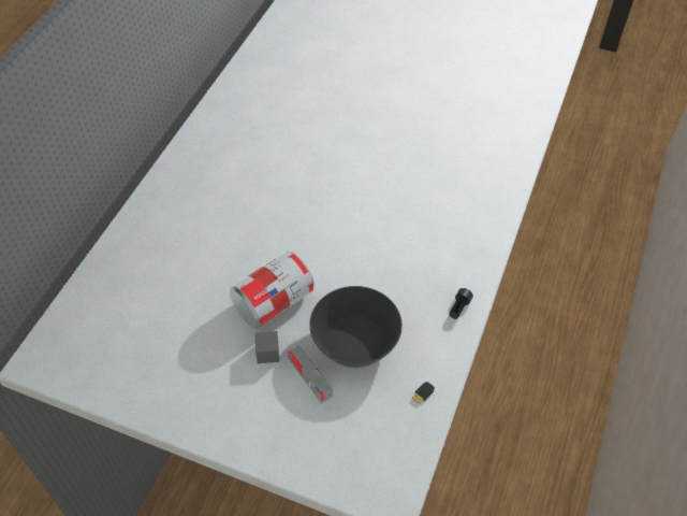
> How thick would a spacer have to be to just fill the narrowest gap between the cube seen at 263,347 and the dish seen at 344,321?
2.0 in
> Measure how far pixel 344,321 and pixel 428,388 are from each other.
6.5 in
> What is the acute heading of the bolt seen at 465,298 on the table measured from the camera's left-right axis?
61 degrees
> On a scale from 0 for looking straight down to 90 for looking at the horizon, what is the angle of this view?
37 degrees
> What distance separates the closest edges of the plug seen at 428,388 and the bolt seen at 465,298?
4.6 in
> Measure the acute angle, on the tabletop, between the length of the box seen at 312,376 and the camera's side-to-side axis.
55 degrees
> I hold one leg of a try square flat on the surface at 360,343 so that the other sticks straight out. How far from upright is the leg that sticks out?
0 degrees
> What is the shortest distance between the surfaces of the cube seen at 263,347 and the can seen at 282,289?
0.5 in
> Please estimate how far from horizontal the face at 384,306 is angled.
67 degrees
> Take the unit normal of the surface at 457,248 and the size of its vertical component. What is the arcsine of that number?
90 degrees
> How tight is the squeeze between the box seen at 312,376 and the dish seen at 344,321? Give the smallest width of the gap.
0.8 in
